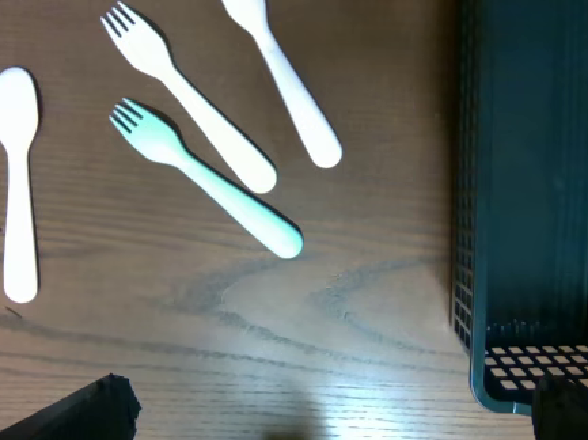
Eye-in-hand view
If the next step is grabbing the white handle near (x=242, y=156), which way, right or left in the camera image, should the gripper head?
left
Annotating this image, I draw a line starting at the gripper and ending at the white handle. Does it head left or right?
left
